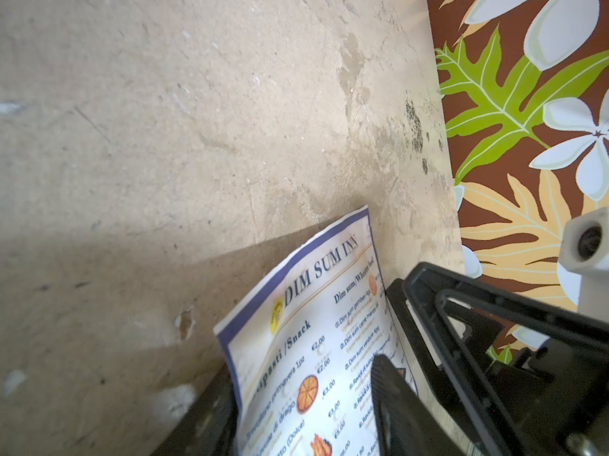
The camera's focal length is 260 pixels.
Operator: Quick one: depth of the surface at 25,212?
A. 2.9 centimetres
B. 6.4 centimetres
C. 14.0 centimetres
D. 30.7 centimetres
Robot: B. 6.4 centimetres
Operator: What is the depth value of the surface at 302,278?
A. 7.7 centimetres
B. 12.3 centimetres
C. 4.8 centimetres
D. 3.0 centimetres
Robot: B. 12.3 centimetres
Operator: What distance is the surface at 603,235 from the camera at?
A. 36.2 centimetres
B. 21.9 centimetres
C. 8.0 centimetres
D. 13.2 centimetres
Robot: D. 13.2 centimetres
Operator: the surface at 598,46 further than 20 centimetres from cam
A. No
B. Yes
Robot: B. Yes
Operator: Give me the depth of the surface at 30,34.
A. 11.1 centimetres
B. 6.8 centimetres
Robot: B. 6.8 centimetres
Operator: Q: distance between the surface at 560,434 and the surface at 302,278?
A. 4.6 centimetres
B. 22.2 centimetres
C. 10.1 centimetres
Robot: C. 10.1 centimetres
